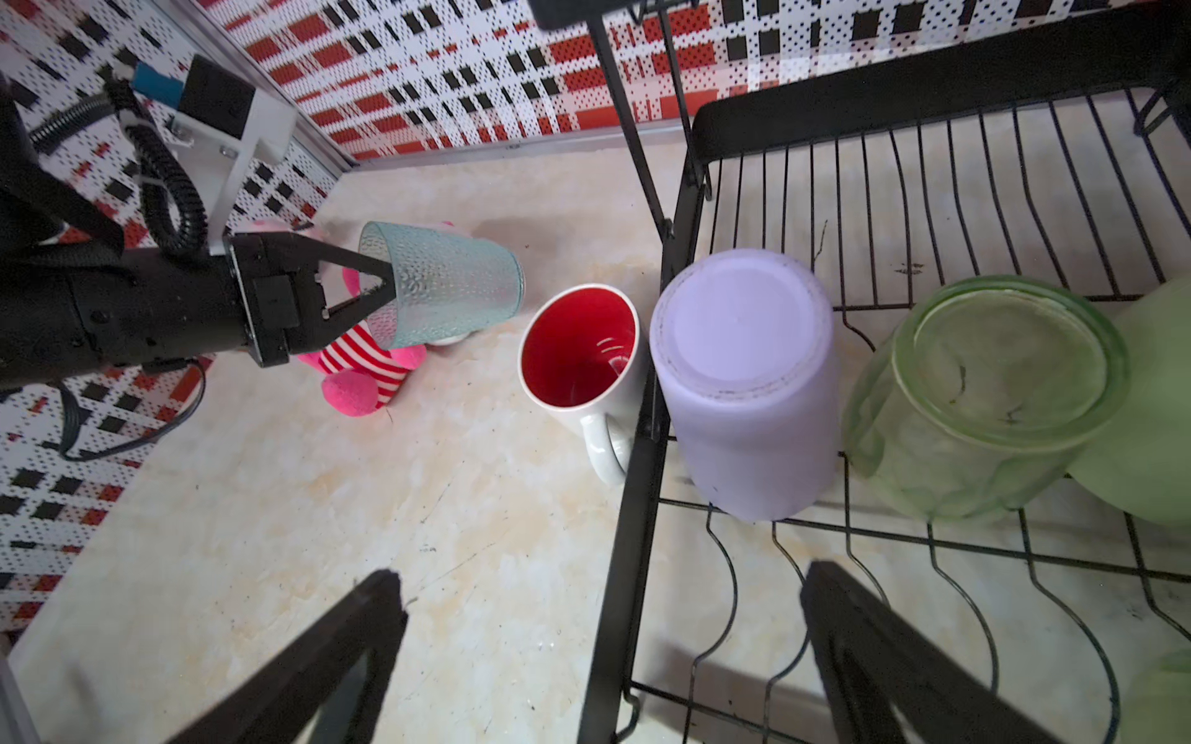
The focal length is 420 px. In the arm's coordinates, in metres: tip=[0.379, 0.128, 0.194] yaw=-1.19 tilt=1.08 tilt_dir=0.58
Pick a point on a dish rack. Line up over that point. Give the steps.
Dish rack: pixel (645, 515)
Going straight down, the gripper lands at: (712, 637)
Error right in the picture ≈ -0.022 m
Error up in the picture ≈ 0.052 m
Picture right, in the arm's axes = (cos(yaw), sin(yaw)) = (cos(-1.19), sin(-1.19)) = (0.372, -0.928)
Picture up, in the arm's axes = (-sin(yaw), cos(yaw)) = (0.928, 0.372)
Move = error right × picture right + error up × picture up = -0.022 × (0.372, -0.928) + 0.052 × (0.928, 0.372) = (0.040, 0.040) m
Target = tip + move = (0.379, 0.128) + (0.040, 0.040) = (0.419, 0.168) m
Distance to move = √(0.040² + 0.040²) = 0.057 m
Already lined up (within 0.02 m)? 0.057 ≥ 0.02, so no
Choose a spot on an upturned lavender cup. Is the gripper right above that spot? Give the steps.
Upturned lavender cup: pixel (748, 380)
Going straight down, the gripper lands at: (712, 637)
Error right in the picture ≈ 0.041 m
Error up in the picture ≈ 0.061 m
Picture right, in the arm's axes = (cos(yaw), sin(yaw)) = (cos(-1.19), sin(-1.19)) = (0.372, -0.928)
Picture up, in the arm's axes = (-sin(yaw), cos(yaw)) = (0.928, 0.372)
Move = error right × picture right + error up × picture up = 0.041 × (0.372, -0.928) + 0.061 × (0.928, 0.372) = (0.072, -0.015) m
Target = tip + move = (0.379, 0.128) + (0.072, -0.015) = (0.451, 0.113) m
Distance to move = √(0.072² + (-0.015)²) = 0.074 m
Lined up (within 0.02 m)? 0.074 ≥ 0.02, so no
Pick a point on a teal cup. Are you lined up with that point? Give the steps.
Teal cup: pixel (444, 284)
Going straight down, the gripper lands at: (712, 637)
Error right in the picture ≈ -0.157 m
Error up in the picture ≈ 0.210 m
Picture right, in the arm's axes = (cos(yaw), sin(yaw)) = (cos(-1.19), sin(-1.19)) = (0.372, -0.928)
Picture up, in the arm's axes = (-sin(yaw), cos(yaw)) = (0.928, 0.372)
Move = error right × picture right + error up × picture up = -0.157 × (0.372, -0.928) + 0.210 × (0.928, 0.372) = (0.136, 0.224) m
Target = tip + move = (0.379, 0.128) + (0.136, 0.224) = (0.515, 0.352) m
Distance to move = √(0.136² + 0.224²) = 0.262 m
Lined up (within 0.02 m)? 0.262 ≥ 0.02, so no
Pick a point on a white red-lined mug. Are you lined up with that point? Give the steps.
White red-lined mug: pixel (579, 361)
Going straight down, the gripper lands at: (712, 637)
Error right in the picture ≈ -0.070 m
Error up in the picture ≈ 0.163 m
Picture right, in the arm's axes = (cos(yaw), sin(yaw)) = (cos(-1.19), sin(-1.19)) = (0.372, -0.928)
Picture up, in the arm's axes = (-sin(yaw), cos(yaw)) = (0.928, 0.372)
Move = error right × picture right + error up × picture up = -0.070 × (0.372, -0.928) + 0.163 × (0.928, 0.372) = (0.125, 0.126) m
Target = tip + move = (0.379, 0.128) + (0.125, 0.126) = (0.504, 0.254) m
Distance to move = √(0.125² + 0.126²) = 0.177 m
Lined up (within 0.02 m)? 0.177 ≥ 0.02, so no
